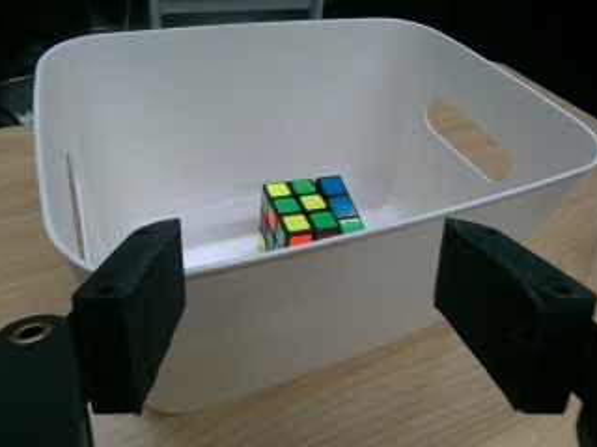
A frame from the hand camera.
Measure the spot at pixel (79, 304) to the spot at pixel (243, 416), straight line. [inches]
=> ~7.8 in
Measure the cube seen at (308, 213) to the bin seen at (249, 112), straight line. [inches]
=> ~3.7 in
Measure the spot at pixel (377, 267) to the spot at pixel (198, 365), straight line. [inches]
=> ~3.6 in
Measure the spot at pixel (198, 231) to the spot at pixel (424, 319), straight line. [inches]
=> ~6.9 in
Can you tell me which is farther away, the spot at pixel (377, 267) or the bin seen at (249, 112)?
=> the bin seen at (249, 112)
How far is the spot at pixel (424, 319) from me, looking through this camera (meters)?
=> ~0.260 m
